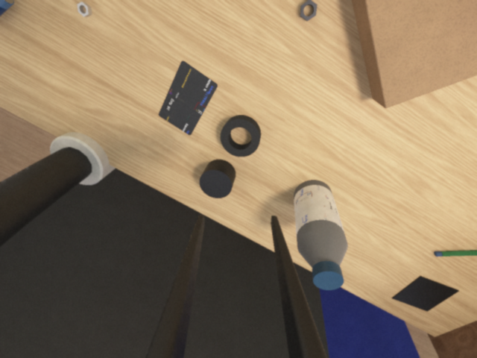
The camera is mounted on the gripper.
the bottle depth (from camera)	26.7 cm
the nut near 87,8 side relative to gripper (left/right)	Left
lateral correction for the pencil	Right
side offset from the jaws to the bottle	Right 9.2 cm
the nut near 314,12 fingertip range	23.5 cm
